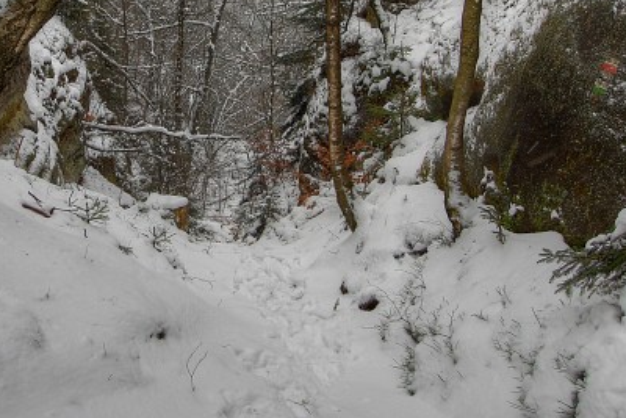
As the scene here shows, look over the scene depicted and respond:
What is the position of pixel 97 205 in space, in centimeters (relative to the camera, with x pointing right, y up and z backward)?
(-257, 3, -571)

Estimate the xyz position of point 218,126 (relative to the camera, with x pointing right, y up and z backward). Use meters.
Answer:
(-3.44, 2.94, -17.42)

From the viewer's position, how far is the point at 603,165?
438 cm

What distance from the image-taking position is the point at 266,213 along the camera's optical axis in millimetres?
10218

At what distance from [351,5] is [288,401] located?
830cm

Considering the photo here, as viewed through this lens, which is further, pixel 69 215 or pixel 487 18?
pixel 487 18

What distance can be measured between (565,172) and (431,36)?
447 centimetres

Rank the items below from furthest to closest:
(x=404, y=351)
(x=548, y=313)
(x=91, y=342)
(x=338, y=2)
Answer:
(x=338, y=2)
(x=404, y=351)
(x=548, y=313)
(x=91, y=342)

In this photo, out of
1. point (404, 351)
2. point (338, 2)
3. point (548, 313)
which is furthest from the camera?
point (338, 2)

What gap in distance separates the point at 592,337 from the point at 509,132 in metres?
2.24

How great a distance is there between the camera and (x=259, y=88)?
1858 centimetres

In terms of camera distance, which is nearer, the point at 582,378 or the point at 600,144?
the point at 582,378

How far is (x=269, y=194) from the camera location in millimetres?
10459

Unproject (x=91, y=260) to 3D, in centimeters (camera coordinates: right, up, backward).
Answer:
(-191, -44, -418)

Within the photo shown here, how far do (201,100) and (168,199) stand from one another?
4.73m

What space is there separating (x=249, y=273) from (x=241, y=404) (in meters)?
3.68

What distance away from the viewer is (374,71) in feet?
30.7

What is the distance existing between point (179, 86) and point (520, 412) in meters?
11.5

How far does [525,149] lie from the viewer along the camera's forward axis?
16.9 feet

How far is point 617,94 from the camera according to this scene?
4.33 meters

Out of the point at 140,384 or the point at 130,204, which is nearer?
the point at 140,384

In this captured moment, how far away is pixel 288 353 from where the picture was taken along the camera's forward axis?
5136 millimetres

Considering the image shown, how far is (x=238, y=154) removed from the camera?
18.5 m
